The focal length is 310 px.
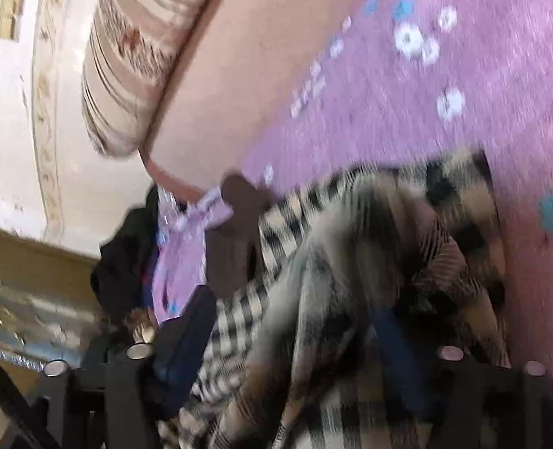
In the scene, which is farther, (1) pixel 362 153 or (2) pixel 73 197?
(2) pixel 73 197

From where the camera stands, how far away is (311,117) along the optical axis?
31.0 cm

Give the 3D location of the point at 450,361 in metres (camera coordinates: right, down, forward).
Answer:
(0.045, 0.037, 0.066)

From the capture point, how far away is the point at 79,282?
1.203m

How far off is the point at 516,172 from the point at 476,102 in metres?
0.048

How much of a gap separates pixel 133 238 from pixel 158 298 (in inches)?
10.91

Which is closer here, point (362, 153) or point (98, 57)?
point (362, 153)

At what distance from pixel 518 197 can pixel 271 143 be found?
0.343 m

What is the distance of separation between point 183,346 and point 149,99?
1.518 feet

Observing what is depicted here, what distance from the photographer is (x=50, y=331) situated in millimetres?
1025

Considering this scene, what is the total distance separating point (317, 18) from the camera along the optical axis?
1.045ft

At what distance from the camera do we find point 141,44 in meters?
0.367

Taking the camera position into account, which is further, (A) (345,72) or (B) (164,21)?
(B) (164,21)

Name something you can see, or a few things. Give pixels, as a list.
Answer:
- bedspread [547, 67]

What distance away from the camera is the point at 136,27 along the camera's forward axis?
35.7 cm

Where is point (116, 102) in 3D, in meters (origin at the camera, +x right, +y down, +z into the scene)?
(-0.281, -0.207, 0.452)

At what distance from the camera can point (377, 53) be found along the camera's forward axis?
8.63 inches

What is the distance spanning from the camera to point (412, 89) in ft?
0.575
